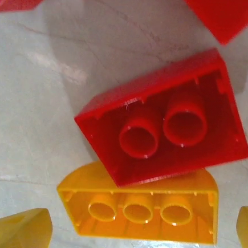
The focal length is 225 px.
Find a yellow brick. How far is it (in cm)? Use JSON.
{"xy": [142, 211], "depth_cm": 9.5}
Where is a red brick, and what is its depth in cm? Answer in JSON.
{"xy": [165, 119], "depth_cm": 6.9}
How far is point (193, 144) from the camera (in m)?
0.070
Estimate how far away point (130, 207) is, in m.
0.095
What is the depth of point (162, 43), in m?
0.077
